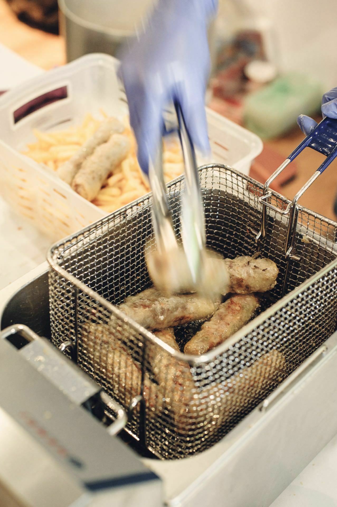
Let's figure out how wide the golden browned spring roll at pixel (214, 273) is. Round it.
4 cm.
I'm about to grab the metal tongs. How wide is it? Round it.
4 cm.
The golden browned spring roll at pixel (214, 273), length end to end? Round it.
12 cm.
